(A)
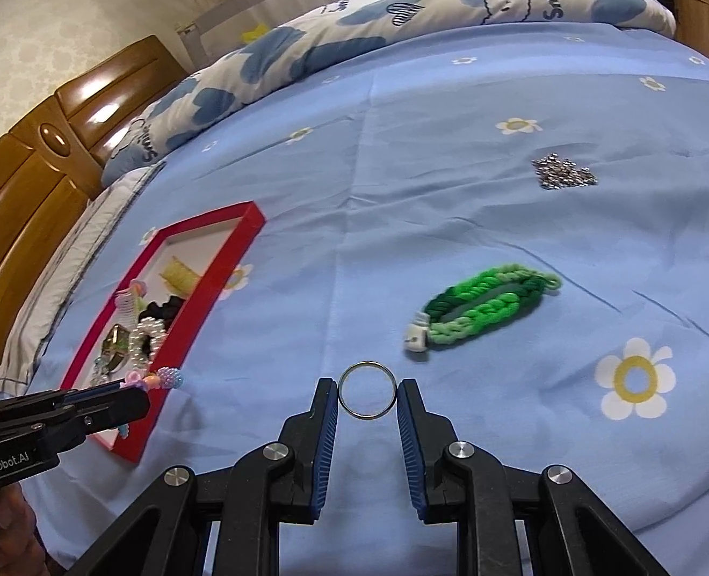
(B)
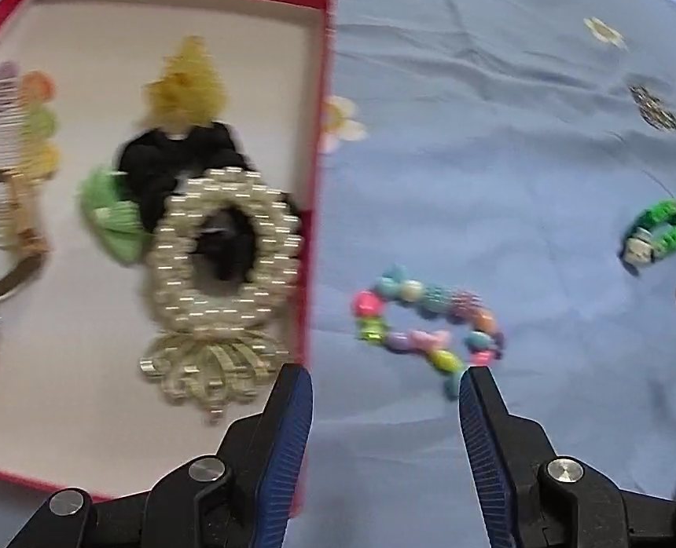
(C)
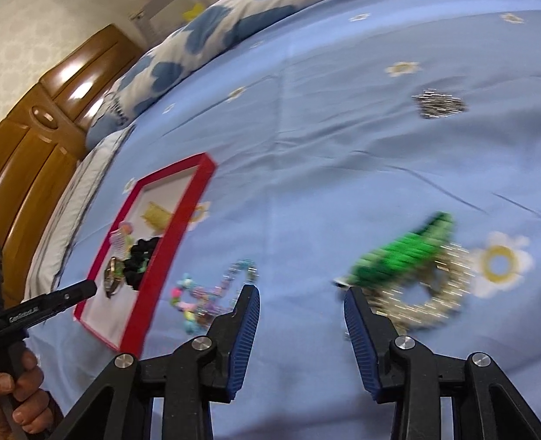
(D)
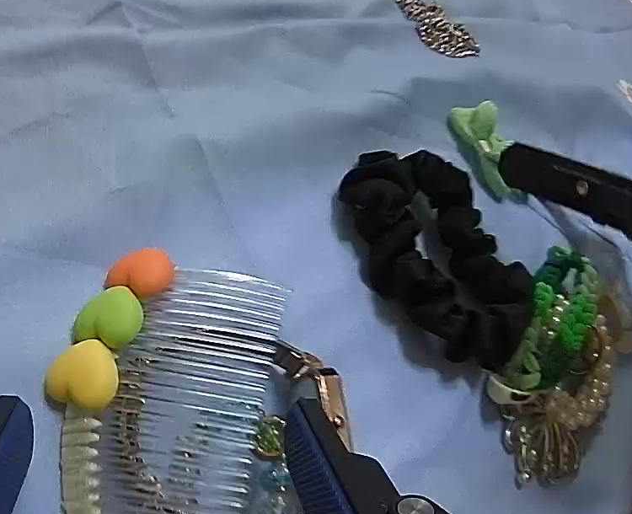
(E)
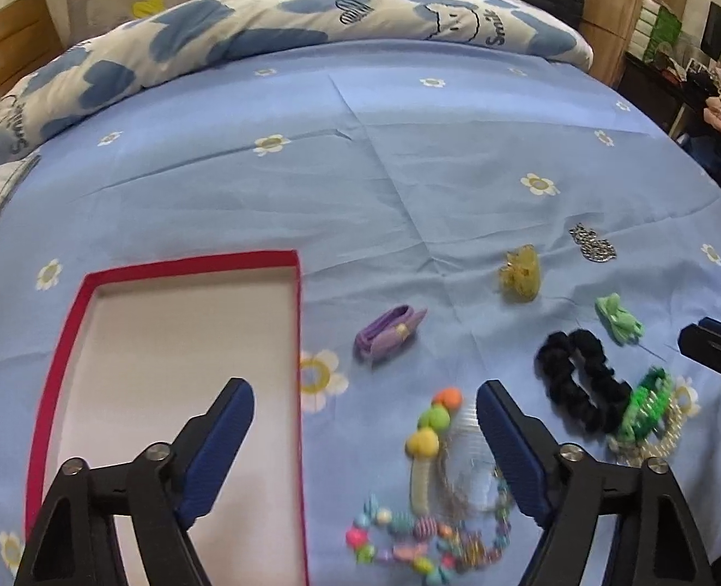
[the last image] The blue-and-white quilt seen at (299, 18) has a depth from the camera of 55.6cm.
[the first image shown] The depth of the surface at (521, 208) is 21.3cm.
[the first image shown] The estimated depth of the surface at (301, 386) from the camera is 19.6cm.
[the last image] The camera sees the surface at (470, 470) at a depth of 17.7cm.
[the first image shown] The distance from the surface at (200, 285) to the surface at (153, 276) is 18.7cm.
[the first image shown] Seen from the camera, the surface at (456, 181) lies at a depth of 27.3cm.
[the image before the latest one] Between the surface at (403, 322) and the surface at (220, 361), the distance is 7.0cm.
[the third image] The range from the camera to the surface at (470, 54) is 23.7cm.
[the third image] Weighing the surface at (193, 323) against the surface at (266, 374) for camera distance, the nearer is the surface at (266, 374).
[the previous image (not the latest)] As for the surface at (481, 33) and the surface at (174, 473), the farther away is the surface at (481, 33).
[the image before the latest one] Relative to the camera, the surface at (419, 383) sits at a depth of 17.2cm.
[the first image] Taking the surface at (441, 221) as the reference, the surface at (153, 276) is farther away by 15.3cm.
